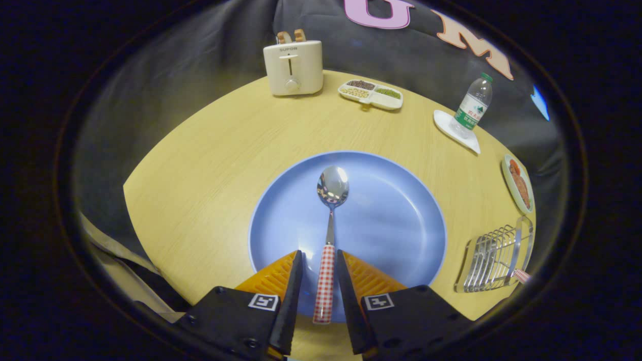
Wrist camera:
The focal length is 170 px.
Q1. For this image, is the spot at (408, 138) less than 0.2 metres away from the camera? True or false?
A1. false

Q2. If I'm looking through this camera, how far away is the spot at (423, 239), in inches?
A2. 6.1 inches from the camera.

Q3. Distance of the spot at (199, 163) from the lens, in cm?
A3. Depth: 24.7 centimetres.

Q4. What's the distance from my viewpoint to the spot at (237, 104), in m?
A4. About 0.359 metres.

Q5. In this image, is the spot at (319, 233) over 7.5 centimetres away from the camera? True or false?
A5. true

